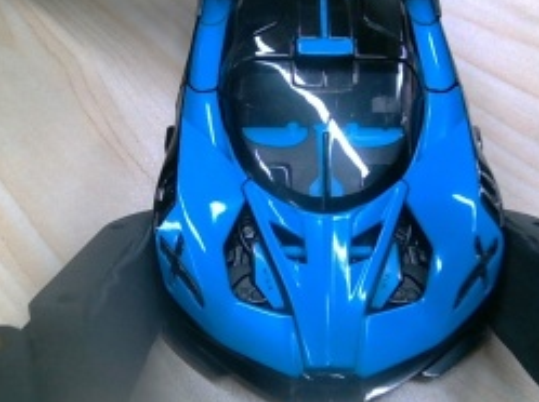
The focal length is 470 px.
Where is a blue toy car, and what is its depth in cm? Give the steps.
Location: (330, 245)
Edge pixels: (161, 178), (492, 178)
Span in pixels = 492 - 161 = 331 px
Real span: about 5.8 cm
Distance = focal length * real span / span in pixels = 470 * 5.8 / 331 = 8.2 cm
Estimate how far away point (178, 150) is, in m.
0.083
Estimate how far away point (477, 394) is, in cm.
9.5
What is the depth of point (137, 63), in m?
0.143
